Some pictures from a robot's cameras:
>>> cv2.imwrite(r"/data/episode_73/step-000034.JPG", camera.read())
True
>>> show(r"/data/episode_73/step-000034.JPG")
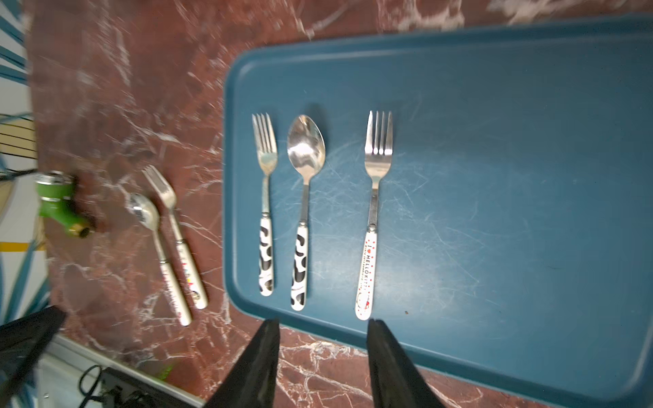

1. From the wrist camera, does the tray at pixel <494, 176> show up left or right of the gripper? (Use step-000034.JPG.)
right
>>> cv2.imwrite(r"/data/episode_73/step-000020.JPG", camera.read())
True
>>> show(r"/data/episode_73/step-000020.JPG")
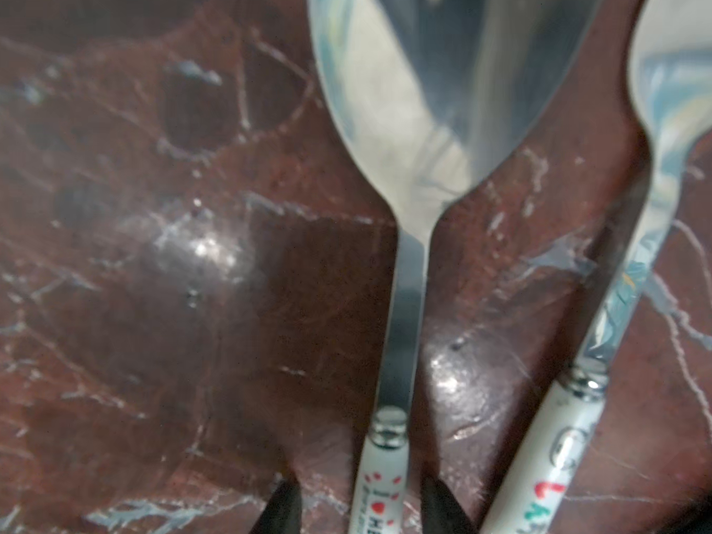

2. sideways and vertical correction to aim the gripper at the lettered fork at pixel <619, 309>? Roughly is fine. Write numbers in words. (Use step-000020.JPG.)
right two inches, up two inches
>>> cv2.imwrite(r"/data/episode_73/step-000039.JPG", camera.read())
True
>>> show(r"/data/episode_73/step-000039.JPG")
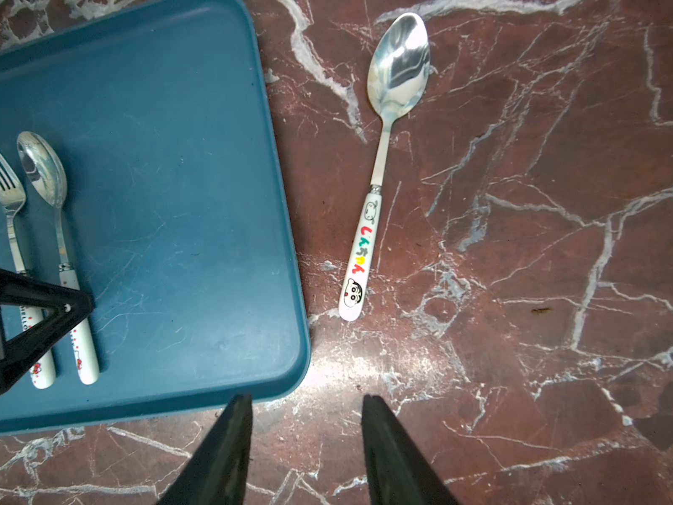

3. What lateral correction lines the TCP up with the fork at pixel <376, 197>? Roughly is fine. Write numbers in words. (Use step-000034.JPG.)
right two inches
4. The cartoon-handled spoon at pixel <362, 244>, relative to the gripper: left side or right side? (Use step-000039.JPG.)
right
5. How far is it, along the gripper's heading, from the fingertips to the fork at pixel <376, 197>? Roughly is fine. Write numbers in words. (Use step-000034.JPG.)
five inches
